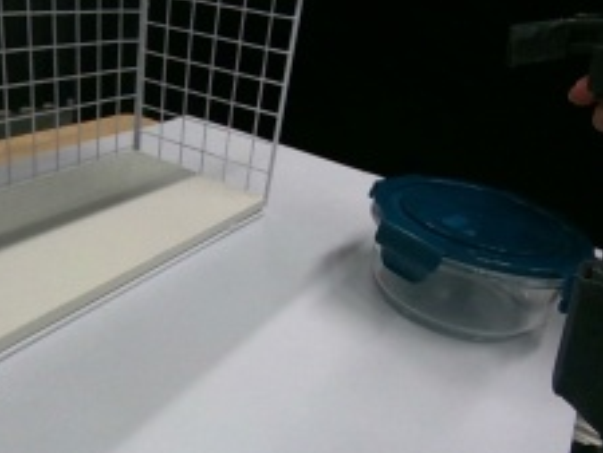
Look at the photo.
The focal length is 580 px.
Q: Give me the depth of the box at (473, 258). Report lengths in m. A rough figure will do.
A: 0.36
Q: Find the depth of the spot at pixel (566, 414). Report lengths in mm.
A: 352
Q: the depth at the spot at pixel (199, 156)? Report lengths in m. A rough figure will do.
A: 0.62
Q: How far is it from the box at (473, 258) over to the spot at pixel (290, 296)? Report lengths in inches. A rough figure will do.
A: 5
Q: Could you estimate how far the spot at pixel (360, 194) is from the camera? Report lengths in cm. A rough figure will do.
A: 62
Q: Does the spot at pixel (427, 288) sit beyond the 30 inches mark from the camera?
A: nope
